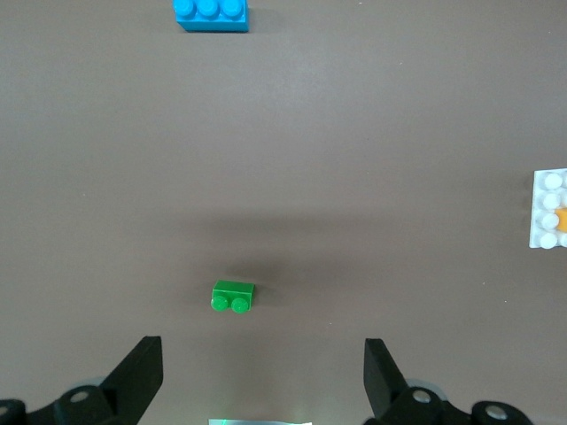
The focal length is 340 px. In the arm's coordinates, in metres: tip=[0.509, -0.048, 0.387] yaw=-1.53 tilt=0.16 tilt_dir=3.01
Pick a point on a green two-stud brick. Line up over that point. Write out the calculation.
Green two-stud brick: at (235, 296)
Spot straight below the gripper: (286, 194)
Gap right in the picture: about -0.083 m
Gap up in the picture: about -0.154 m
Picture right, in the arm's axes = (cos(yaw), sin(yaw)) = (cos(-1.53), sin(-1.53)) = (0.041, -0.999)
Picture up, in the arm's axes = (-sin(yaw), cos(yaw)) = (0.999, 0.041)
Move = gap right * picture right + gap up * picture up = -0.083 * (0.041, -0.999) + (-0.154) * (0.999, 0.041) = (-0.157, 0.077) m
Goal = tip + move = (0.509, -0.048) + (-0.157, 0.077) = (0.352, 0.029) m
Length of the move = sqrt((-0.157)^2 + 0.077^2) = 0.175 m
Lined up to begin with (within 0.02 m)? 0.175 >= 0.02, so no
